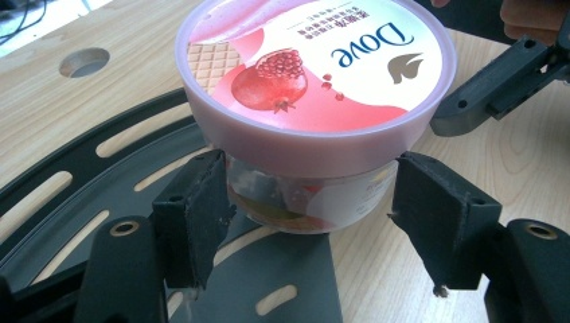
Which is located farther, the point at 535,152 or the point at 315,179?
the point at 535,152

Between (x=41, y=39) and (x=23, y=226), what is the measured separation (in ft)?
0.835

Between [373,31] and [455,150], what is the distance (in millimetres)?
170

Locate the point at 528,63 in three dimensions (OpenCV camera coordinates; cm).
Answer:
(8.0, -3.2, 9.6)

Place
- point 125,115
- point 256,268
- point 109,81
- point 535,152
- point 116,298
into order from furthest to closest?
point 109,81 → point 535,152 → point 125,115 → point 256,268 → point 116,298

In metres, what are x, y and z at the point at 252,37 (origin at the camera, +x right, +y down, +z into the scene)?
(-0.010, -0.038, 0.090)

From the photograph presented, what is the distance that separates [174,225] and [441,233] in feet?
0.212

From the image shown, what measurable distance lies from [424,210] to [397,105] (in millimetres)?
29

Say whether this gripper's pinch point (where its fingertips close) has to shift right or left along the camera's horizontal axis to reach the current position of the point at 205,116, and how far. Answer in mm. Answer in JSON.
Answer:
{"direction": "left", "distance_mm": 32}

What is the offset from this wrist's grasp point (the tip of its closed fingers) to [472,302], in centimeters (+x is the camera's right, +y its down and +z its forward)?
(9.5, 7.1, 4.8)

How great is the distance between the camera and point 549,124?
0.771ft

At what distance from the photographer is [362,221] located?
190 mm

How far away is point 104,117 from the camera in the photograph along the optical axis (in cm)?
25.2

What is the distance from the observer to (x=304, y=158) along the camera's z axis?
0.238 feet

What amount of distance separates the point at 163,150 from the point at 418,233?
0.647 ft

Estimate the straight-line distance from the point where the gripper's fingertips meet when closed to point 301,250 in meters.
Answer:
0.080

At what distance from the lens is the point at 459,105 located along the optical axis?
0.343 ft

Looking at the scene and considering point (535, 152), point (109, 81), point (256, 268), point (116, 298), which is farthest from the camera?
point (109, 81)

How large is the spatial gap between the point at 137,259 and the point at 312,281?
130 millimetres

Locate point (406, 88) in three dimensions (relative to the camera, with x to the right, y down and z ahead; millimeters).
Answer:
(32, -20, 78)

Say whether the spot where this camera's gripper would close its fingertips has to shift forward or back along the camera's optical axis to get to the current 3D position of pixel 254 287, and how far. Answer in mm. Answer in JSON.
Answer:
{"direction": "forward", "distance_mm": 54}

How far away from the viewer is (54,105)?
26.3 centimetres

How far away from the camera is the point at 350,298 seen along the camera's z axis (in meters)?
0.164

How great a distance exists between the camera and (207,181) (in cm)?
7.7

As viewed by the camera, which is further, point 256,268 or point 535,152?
point 535,152

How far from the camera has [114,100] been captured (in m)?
0.265

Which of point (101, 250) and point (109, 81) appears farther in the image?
point (109, 81)
